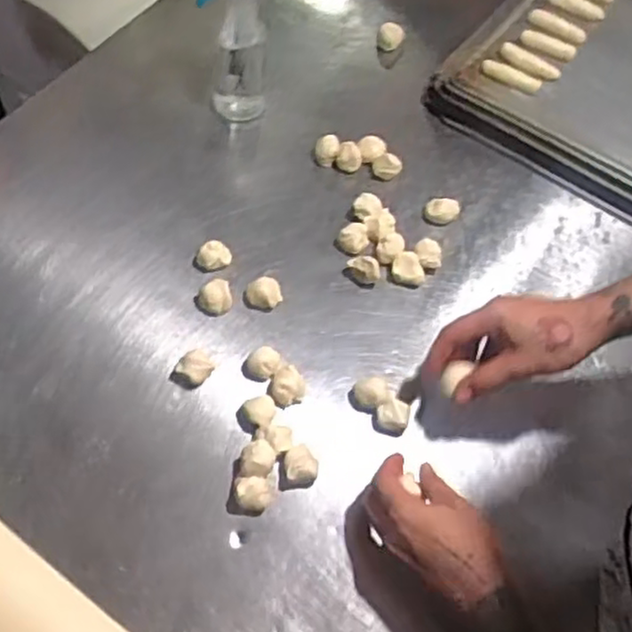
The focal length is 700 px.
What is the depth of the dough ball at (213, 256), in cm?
78.2
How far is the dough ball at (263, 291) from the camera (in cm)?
75.4
